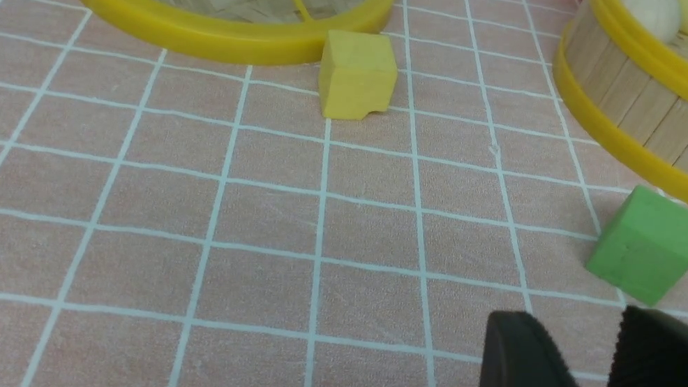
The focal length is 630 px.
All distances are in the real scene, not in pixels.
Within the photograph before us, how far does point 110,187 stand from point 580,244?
239 millimetres

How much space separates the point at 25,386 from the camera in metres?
0.222

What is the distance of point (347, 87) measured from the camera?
1.149ft

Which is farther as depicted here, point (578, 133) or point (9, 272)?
point (578, 133)

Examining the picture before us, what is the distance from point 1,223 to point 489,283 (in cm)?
22.1

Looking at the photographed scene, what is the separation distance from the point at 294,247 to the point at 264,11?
17.3 centimetres

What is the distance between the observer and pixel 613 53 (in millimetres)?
375

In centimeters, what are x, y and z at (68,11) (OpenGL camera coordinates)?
(-16.8, 11.1, -38.5)

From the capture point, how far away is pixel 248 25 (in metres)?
0.374

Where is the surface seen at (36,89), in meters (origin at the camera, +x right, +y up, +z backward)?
(-0.162, 0.055, -0.332)

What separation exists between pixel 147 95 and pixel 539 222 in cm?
22.4

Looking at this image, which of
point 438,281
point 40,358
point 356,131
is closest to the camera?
point 40,358

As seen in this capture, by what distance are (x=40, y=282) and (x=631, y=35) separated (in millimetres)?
330

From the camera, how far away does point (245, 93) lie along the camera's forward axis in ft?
1.198

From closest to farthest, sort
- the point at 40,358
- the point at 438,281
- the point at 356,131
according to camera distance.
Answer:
1. the point at 40,358
2. the point at 438,281
3. the point at 356,131

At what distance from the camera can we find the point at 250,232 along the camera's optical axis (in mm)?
294

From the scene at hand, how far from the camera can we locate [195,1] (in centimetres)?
38.5

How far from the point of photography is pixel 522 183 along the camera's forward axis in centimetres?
35.7

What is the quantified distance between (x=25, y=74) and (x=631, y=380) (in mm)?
331

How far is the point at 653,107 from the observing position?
0.362m

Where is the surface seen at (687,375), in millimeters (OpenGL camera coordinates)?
(52, -28, -97)

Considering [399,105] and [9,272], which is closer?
[9,272]

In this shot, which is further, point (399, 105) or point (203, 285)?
point (399, 105)
